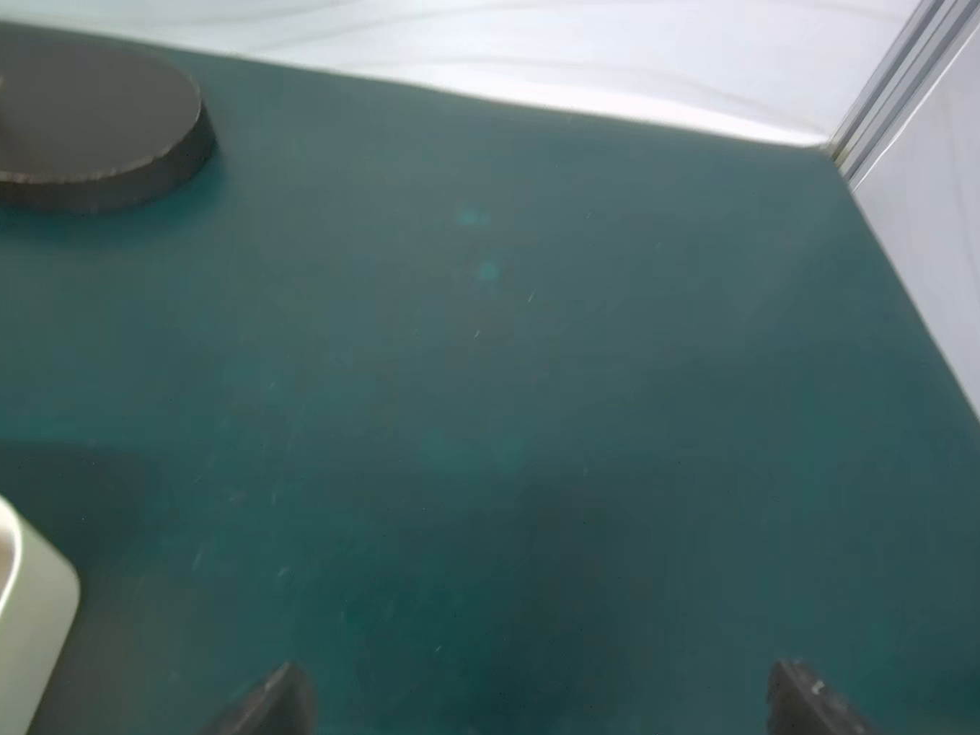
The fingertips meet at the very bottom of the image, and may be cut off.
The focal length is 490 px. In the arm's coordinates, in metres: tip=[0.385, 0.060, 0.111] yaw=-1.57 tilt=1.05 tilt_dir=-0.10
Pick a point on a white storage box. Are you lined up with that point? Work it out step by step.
White storage box: pixel (26, 638)
Going straight down, the gripper lands at: (489, 734)
Gap right in the picture ≈ -0.144 m
Gap up in the picture ≈ 0.020 m
Picture right, in the arm's axes = (cos(yaw), sin(yaw)) = (cos(-1.57), sin(-1.57)) = (0.001, -1.000)
Picture up, in the arm's axes = (-sin(yaw), cos(yaw)) = (1.000, 0.001)
Move = gap right · picture right + gap up · picture up = -0.144 · (0.001, -1.000) + 0.020 · (1.000, 0.001) = (0.020, 0.144) m
New position = tip + move = (0.385, 0.060) + (0.020, 0.144) = (0.405, 0.204) m
Distance to move = √(0.020² + 0.144²) = 0.145 m
Lined up (within 0.02 m)? 0.145 ≥ 0.02, so no
